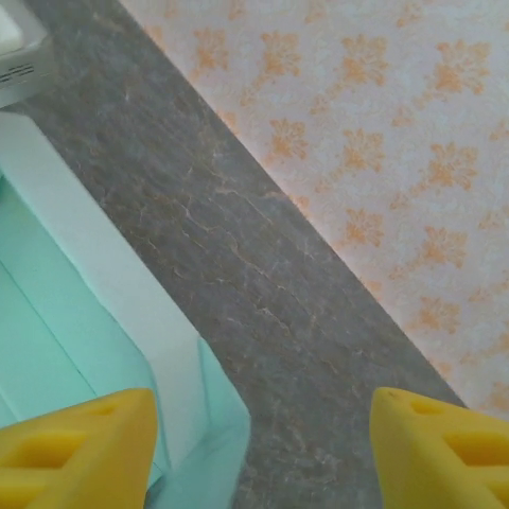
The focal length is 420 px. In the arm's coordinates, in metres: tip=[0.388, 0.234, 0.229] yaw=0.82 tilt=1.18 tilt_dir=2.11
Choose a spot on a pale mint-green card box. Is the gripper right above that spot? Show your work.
Pale mint-green card box: at (45, 317)
Going straight down, the gripper lands at: (53, 497)
Error right in the picture ≈ -0.037 m
Error up in the picture ≈ 0.091 m
Picture right, in the arm's axes = (cos(yaw), sin(yaw)) = (cos(0.82), sin(0.82)) = (0.682, 0.731)
Picture up, in the arm's axes = (-sin(yaw), cos(yaw)) = (-0.731, 0.682)
Move = error right * picture right + error up * picture up = -0.037 * (0.682, 0.731) + 0.091 * (-0.731, 0.682) = (-0.092, 0.035) m
Goal = tip + move = (0.388, 0.234) + (-0.092, 0.035) = (0.296, 0.269) m
Distance to move = sqrt((-0.092)^2 + 0.035^2) = 0.098 m
Lined up (within 0.02 m)? 0.098 >= 0.02, so no
